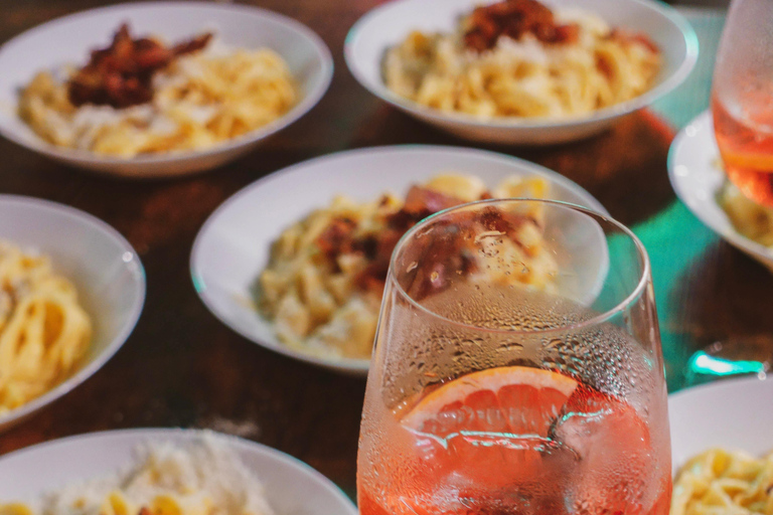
- Which one is less deep in the scene, the glass rim seen at (527,332) or the white ceramic plate seen at (314,190)?
- The glass rim.
- Roughly how long would you say the pasta dish seen at (358,256) is?
- 151 mm.
- Could you tell me how long the glass rim seen at (527,332) is in the real world?
- 78 mm.
